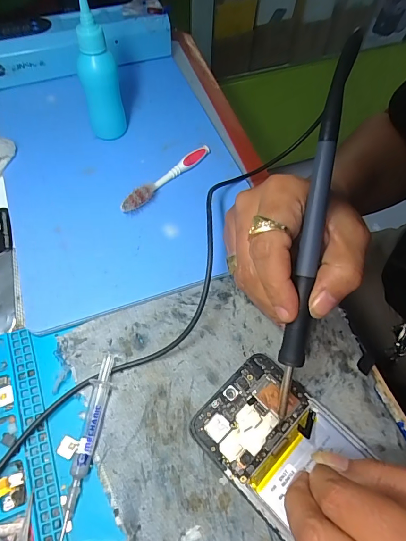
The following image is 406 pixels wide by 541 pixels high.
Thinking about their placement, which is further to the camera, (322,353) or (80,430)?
(322,353)

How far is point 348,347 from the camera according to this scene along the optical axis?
0.263m

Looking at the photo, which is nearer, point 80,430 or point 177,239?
point 80,430

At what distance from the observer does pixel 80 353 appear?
0.245 m

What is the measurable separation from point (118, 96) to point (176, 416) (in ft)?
0.911

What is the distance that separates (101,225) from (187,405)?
0.536ft

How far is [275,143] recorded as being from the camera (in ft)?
3.957

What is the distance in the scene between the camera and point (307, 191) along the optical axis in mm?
219

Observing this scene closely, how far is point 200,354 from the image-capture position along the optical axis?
25.6cm

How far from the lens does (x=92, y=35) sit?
273mm

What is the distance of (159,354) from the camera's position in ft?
0.810

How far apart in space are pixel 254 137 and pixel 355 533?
3.788 ft

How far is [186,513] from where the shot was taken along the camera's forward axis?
0.209 meters

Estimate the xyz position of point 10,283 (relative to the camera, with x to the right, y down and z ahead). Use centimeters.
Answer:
(-15.2, 1.0, 27.6)

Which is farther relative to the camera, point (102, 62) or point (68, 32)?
point (68, 32)

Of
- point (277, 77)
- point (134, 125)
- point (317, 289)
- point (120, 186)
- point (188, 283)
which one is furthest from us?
point (277, 77)

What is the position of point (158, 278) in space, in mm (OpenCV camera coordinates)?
(-35, 6, 277)

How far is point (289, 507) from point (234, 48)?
3.418 feet

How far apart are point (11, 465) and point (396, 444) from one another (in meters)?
0.241

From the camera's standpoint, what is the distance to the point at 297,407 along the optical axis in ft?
0.771

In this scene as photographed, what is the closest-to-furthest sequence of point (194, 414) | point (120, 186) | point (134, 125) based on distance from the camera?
point (194, 414)
point (120, 186)
point (134, 125)

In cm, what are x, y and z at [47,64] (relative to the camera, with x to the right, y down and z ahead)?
(-16.9, -22.4, 37.9)

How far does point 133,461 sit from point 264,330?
0.125 m
